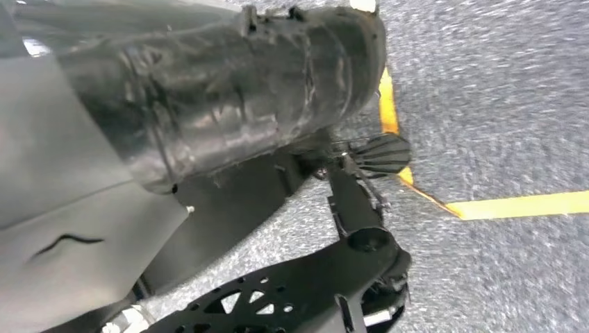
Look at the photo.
- What depth would a depth sensor at the camera report for pixel [542, 14]? Tell me briefly.
- That's 22.4 centimeters.
- How far do you reckon pixel [533, 286] is from pixel [558, 303]? Tell me briefly.
- Looks like 2.6 centimeters.
- From the camera's point of view, which is nearer: pixel [473, 29] or pixel [533, 286]? Tell me briefly.
- It's pixel [473, 29].
- Camera distance of pixel [466, 186]? Tell me briefly.
- I'd estimate 28.4 centimeters.
- Could you tell me how far apart pixel [473, 29] and pixel [566, 203] really are? Tell me briefly.
- I get 17.0 centimeters.
- What's the camera depth reading for pixel [558, 303]? Tell me briefly.
- About 28.8 centimeters.
